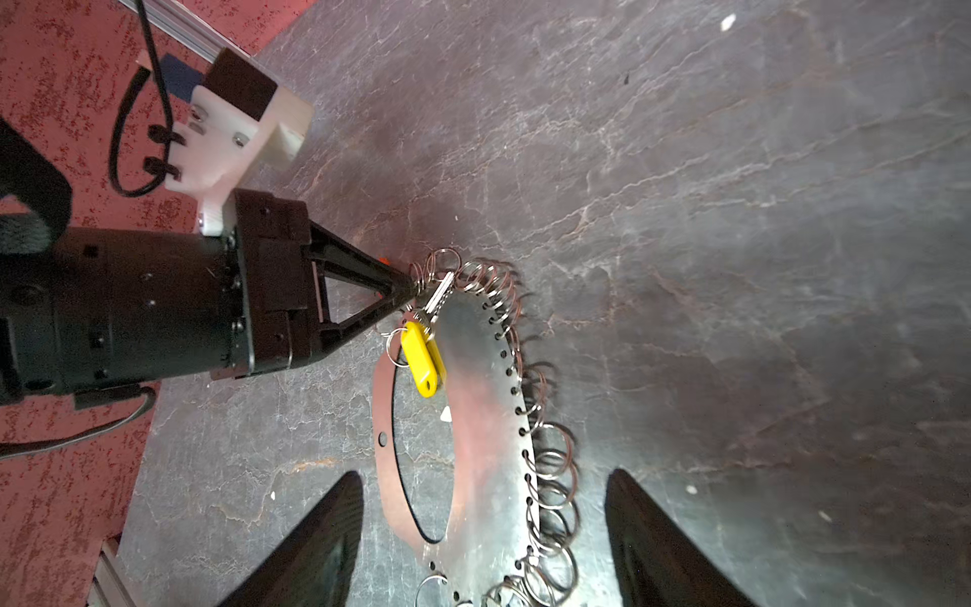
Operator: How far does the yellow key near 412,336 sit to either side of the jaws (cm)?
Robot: Left by 4.0 centimeters.
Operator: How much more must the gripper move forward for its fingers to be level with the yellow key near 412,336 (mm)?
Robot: ~122 millimeters.
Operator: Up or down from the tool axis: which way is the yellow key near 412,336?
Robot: Down.
